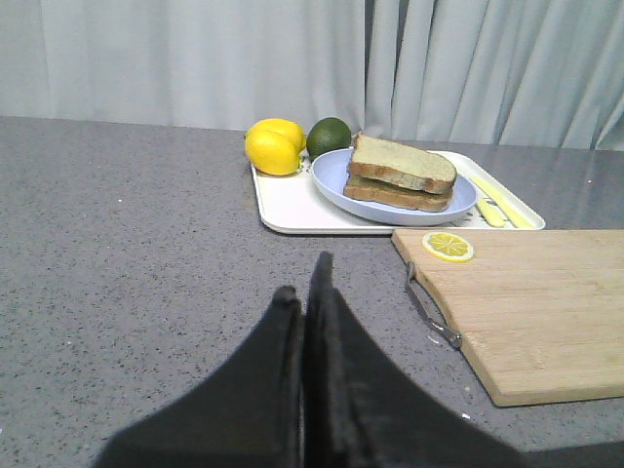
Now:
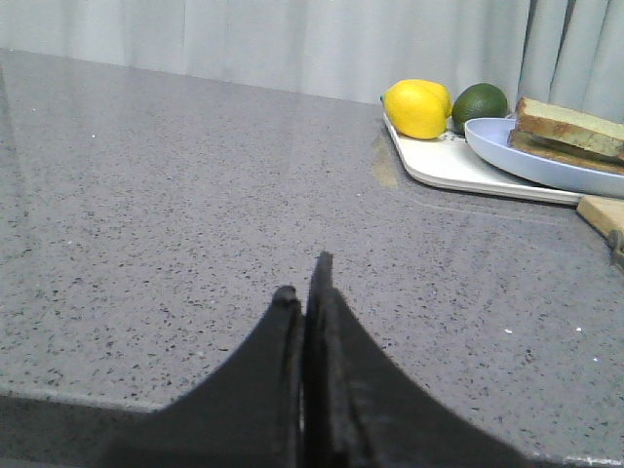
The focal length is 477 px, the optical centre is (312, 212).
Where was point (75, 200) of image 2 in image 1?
out of view
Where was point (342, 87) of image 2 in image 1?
[212, 117]
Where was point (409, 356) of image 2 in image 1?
hidden
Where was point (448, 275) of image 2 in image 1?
hidden
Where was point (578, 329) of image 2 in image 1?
hidden
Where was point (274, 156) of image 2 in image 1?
[147, 220]
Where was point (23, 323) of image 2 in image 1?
out of view
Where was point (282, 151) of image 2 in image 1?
[154, 212]
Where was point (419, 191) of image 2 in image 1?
[271, 241]
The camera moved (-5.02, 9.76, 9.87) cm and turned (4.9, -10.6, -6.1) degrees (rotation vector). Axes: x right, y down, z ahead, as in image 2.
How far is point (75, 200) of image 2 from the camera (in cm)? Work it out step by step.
In image 1: out of view, so can't triangulate
Depth by eye ≈ 33.2 cm
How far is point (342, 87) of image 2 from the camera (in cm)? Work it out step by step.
In image 1: (212, 117)
Lens distortion: small
With the camera's turn undone = (212, 117) rotated by (-4.9, 10.6, 6.1) degrees = (310, 155)
Disparity in y = 155 - 87 = 68 px
Pixels from centre = 155 - 212 = -57 px
Depth = (focal length · move down - pixels from centre · move ahead) / disparity = (477 · 9.76 - (-57) · 9.87) / 68 = (4655.52 - (-562.59)) / 68 = 5218.11 / 68 = 76.7 cm
